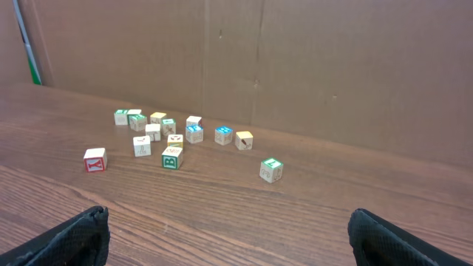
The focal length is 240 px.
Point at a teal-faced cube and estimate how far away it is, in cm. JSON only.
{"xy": [224, 132], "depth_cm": 53.1}
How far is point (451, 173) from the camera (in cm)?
49.9
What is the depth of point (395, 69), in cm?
49.9
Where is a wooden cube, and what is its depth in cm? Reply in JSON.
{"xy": [142, 141], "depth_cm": 47.3}
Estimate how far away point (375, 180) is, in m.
0.454
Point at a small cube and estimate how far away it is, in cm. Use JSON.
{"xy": [96, 154], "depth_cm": 41.7}
